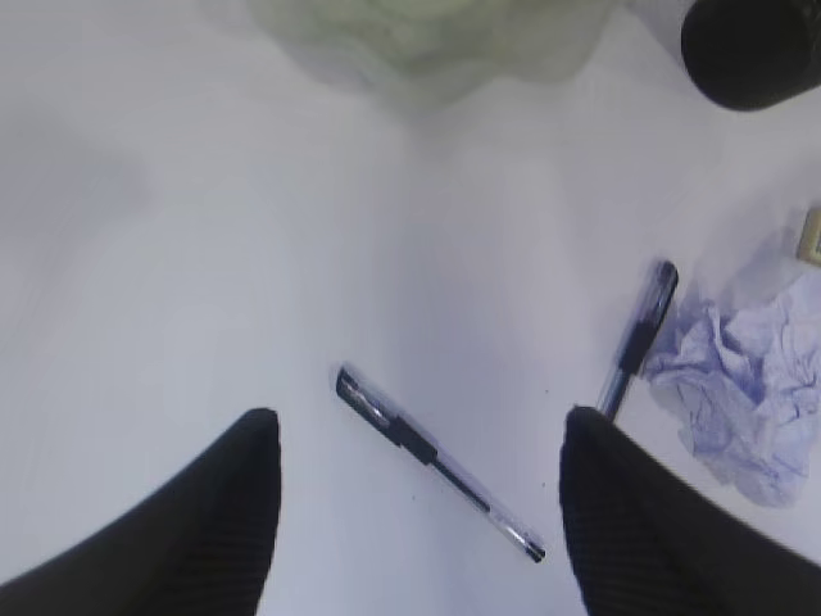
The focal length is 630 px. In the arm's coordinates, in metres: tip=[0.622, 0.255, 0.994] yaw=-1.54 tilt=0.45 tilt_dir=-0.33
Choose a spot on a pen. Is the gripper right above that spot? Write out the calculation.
Pen: at (361, 398)
Where the gripper would land: (348, 364)
Error right in the picture ≈ 0.006 m
Error up in the picture ≈ -0.017 m
Picture right, in the arm's axes = (cos(yaw), sin(yaw)) = (cos(-1.54), sin(-1.54)) = (0.031, -1.000)
Picture up, in the arm's axes = (-sin(yaw), cos(yaw)) = (1.000, 0.031)
Move = error right · picture right + error up · picture up = 0.006 · (0.031, -1.000) + (-0.017) · (1.000, 0.031) = (-0.017, -0.007) m
Goal = tip + move = (0.622, 0.255) + (-0.017, -0.007) = (0.605, 0.248) m
Distance to move = √((-0.017)² + (-0.007)²) = 0.018 m
Lined up (within 0.02 m)? 0.018 < 0.02, so yes
